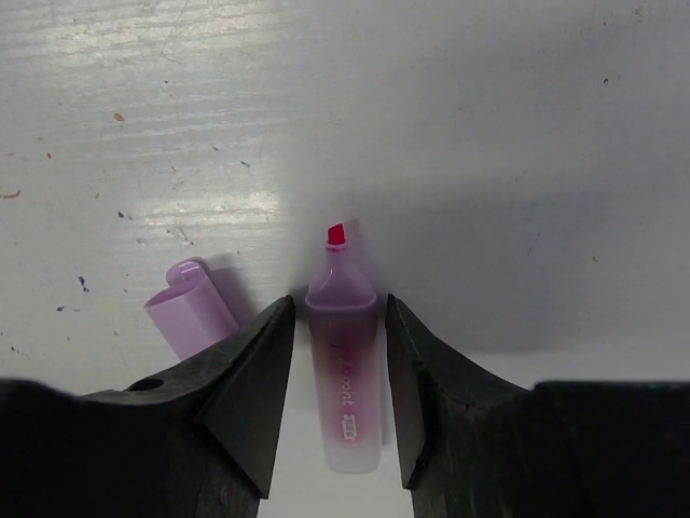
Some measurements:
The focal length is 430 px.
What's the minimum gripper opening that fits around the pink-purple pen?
Around 23mm
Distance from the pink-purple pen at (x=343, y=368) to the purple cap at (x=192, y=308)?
Around 54mm
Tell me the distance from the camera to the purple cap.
Around 135mm
